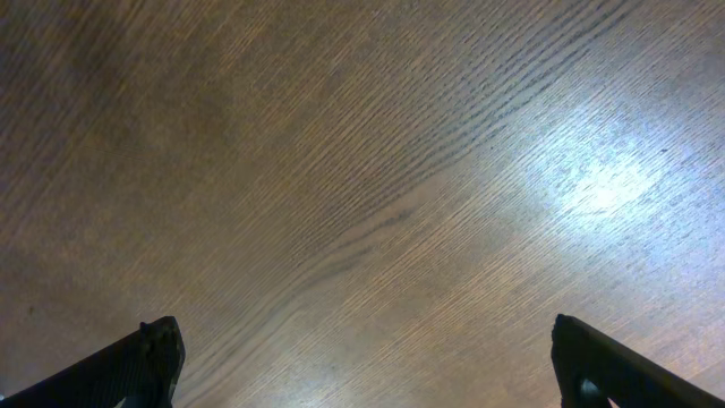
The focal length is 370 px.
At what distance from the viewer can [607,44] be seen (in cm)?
20.2

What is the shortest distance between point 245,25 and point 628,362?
205 millimetres

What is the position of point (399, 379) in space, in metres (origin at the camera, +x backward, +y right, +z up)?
(-0.292, 0.032, -0.141)

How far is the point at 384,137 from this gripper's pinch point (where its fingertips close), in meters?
0.142

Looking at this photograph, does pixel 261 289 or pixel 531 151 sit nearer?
pixel 531 151

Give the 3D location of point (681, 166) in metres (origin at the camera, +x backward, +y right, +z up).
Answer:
(-0.232, 0.205, 0.023)

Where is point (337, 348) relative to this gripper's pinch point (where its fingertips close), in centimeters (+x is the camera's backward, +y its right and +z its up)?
(-18.2, -1.7, -7.5)

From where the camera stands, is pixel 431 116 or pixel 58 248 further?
pixel 58 248

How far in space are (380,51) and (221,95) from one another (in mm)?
91

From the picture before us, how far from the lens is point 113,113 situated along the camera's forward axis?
0.204m

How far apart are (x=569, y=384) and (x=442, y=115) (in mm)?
159

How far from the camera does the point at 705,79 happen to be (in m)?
0.212

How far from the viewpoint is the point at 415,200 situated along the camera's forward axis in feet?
0.763

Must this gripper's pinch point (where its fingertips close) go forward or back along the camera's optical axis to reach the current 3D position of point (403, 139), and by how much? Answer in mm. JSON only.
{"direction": "forward", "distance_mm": 122}

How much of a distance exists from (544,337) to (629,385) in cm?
24.8

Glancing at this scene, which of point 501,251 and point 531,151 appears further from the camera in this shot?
point 501,251

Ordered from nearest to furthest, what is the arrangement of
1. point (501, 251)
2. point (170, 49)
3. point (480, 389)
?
1. point (170, 49)
2. point (501, 251)
3. point (480, 389)

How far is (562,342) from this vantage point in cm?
8.7

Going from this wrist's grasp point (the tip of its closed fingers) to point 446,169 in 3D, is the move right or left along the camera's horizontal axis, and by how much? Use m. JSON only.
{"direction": "right", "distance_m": 0.054}

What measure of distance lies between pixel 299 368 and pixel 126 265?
14.5cm

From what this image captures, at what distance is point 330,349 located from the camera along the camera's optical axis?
277mm

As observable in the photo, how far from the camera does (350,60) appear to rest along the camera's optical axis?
0.199 metres

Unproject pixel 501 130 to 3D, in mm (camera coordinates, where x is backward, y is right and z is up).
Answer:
(-218, 84, 43)

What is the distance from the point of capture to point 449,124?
21.5 cm

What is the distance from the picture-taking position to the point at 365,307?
0.263m

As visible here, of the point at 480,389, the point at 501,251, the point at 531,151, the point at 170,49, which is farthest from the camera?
the point at 480,389
